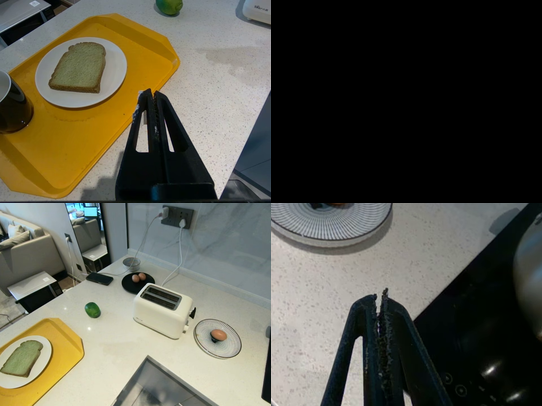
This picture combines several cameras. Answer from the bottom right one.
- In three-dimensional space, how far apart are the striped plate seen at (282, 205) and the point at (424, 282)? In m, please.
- 0.205 m.
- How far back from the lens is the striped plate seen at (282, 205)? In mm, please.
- 435 mm.
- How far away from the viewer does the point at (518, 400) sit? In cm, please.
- 37.8 cm.
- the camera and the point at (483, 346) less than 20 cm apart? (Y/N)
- N.
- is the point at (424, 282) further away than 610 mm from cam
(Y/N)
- N.
